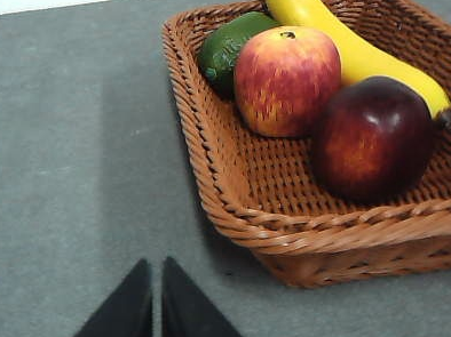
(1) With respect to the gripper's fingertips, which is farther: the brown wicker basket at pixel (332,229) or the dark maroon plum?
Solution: The dark maroon plum
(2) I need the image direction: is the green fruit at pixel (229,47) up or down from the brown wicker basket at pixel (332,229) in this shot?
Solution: Up
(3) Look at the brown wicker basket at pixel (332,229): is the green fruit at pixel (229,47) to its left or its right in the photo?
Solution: Left
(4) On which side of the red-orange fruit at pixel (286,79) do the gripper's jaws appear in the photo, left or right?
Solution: Left
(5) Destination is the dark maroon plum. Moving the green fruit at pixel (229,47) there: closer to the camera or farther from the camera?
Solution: Closer
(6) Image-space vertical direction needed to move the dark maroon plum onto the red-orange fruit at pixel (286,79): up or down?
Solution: Up
